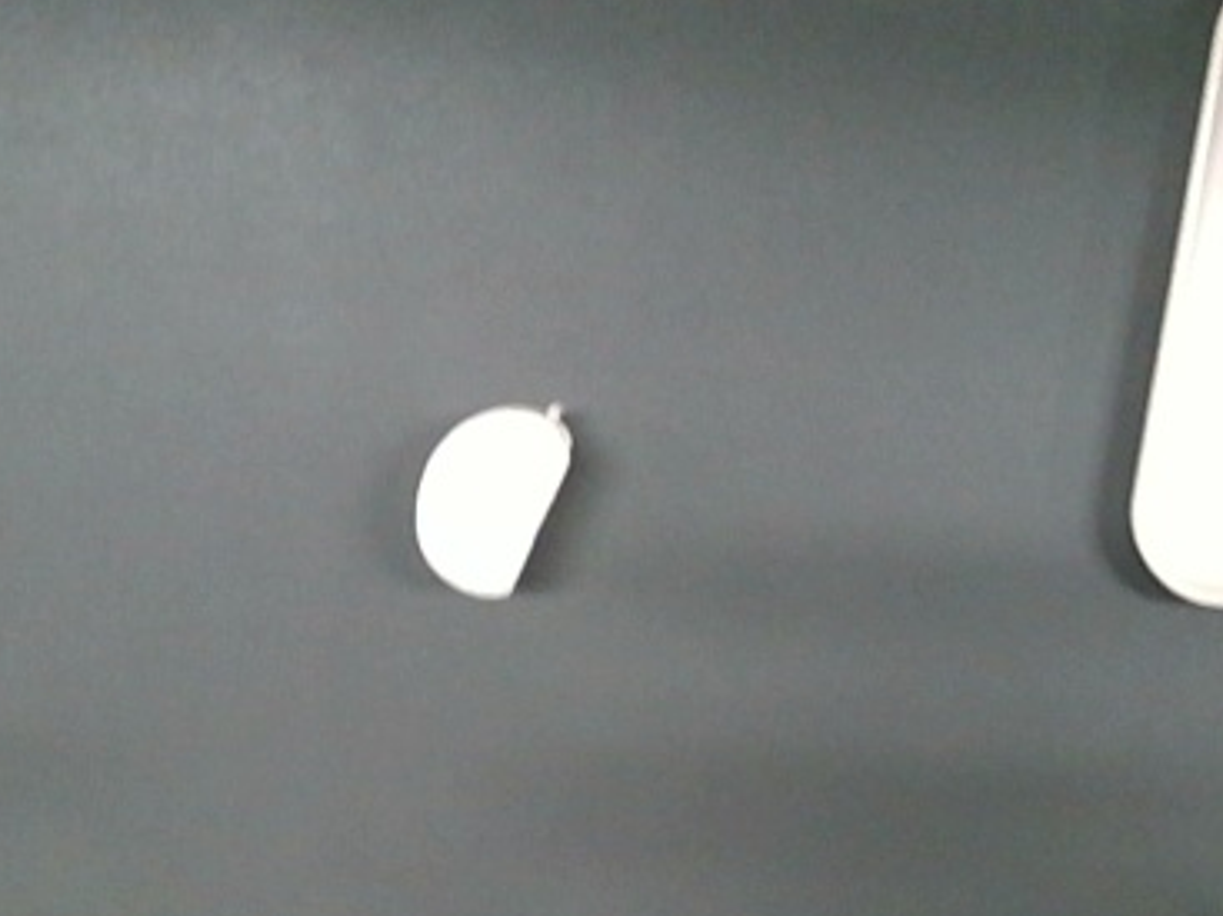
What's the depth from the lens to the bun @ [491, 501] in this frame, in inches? around 16.7in
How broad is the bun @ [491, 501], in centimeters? around 4.1cm
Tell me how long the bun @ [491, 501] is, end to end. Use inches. around 2.4in
